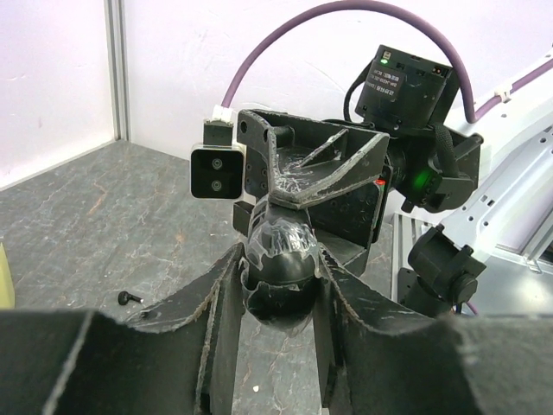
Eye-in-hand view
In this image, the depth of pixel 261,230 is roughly 4.4 inches.
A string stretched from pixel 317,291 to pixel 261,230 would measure 1.1 inches.
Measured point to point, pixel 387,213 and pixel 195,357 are 30.6 inches apart.
